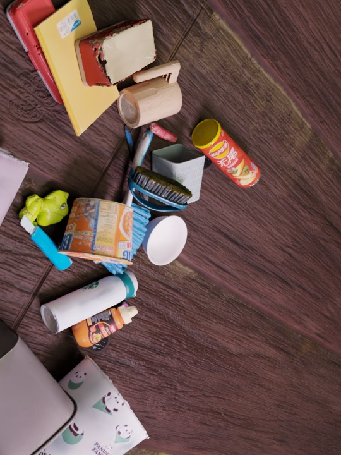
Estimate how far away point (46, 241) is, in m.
1.143
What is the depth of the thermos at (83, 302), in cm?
126.3
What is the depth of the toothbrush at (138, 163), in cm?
123.6
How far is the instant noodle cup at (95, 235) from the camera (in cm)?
115.1
